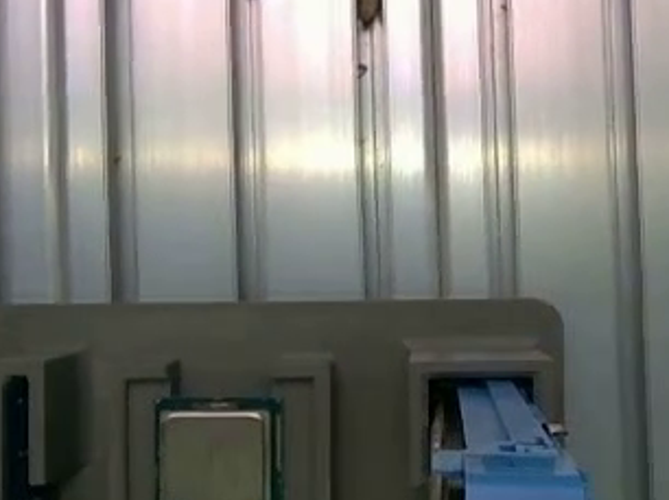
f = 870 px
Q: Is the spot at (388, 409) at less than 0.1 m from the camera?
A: no
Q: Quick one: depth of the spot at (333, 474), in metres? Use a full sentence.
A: The spot at (333, 474) is at a depth of 0.27 m.
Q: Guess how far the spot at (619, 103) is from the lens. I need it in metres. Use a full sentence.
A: Relative to the camera, the spot at (619, 103) sits at a depth of 0.27 m.
